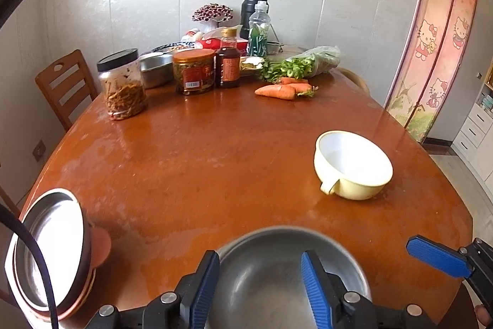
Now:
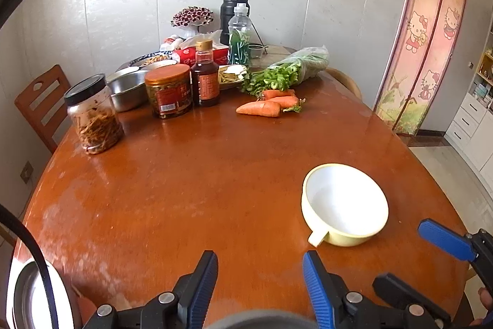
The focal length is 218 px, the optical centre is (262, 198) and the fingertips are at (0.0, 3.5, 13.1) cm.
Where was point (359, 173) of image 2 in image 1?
[366, 140]
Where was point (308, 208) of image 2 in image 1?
[320, 161]
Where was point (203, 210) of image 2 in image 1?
[224, 163]
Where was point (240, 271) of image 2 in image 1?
[256, 212]
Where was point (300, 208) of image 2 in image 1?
[312, 166]
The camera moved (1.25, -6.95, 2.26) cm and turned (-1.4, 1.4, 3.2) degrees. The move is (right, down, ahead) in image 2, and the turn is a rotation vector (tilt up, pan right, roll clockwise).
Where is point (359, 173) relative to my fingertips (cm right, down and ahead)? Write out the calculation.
Same point in image 1: (366, 140)
Lens distortion: too large to triangulate
Depth by eye: about 27.7 cm
Right of the camera: about 13.4 cm
Down from the camera: about -3.5 cm
From the fingertips = (right, down, depth) - fingertips = (13.4, -3.5, 27.7) - (0.0, 3.5, 13.1) = (13.4, -7.0, 14.6) cm
Would the fingertips close on that exact spot? no
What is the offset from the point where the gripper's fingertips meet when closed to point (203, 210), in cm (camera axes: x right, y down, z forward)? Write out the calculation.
Same point in image 1: (224, 163)
Lens distortion: small
With the camera's turn undone = (224, 163) rotated by (1.4, -1.4, -3.2) degrees = (216, 160)
Parallax in y = 160 - 210 = -50 px
Pixels from centre = 160 - 198 = -38 px
Depth = (focal length * move down - pixels from centre * move ahead) / parallax = (218 * (-6.95) - (-38) * 2.26) / (-50) = (-1515.1 - (-85.88)) / (-50) = -1429.22 / (-50) = 28.6 cm
Right of the camera: about -7.9 cm
Down from the camera: about 1.5 cm
From the fingertips = (right, down, depth) - fingertips = (-7.9, 1.5, 28.6) - (0.0, 3.5, 13.1) = (-7.9, -2.0, 15.5) cm
Would the fingertips close on that exact spot? no
